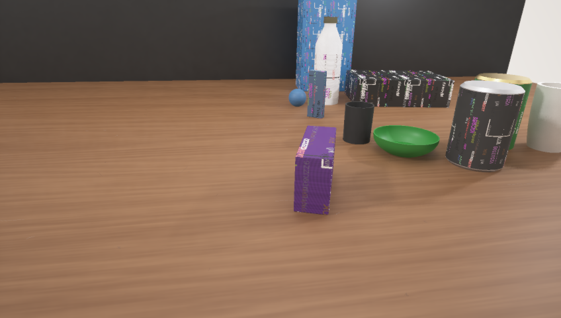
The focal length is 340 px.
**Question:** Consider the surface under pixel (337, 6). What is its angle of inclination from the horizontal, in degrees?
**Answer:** 90°

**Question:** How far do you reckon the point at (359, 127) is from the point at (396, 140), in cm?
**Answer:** 7 centimetres

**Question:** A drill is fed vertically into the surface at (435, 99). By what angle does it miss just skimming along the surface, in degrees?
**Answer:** 0°

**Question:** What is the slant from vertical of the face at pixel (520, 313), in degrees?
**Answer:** 90°

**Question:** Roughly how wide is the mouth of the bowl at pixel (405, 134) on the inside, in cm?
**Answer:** 9 centimetres

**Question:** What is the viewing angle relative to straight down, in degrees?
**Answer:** 68°

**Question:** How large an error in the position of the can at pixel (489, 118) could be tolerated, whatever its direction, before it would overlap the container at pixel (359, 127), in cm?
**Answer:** 11 centimetres

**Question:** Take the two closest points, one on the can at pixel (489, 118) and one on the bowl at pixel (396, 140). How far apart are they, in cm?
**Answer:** 1 centimetre

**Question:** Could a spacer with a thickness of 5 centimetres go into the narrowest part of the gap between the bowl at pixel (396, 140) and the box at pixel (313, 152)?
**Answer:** yes

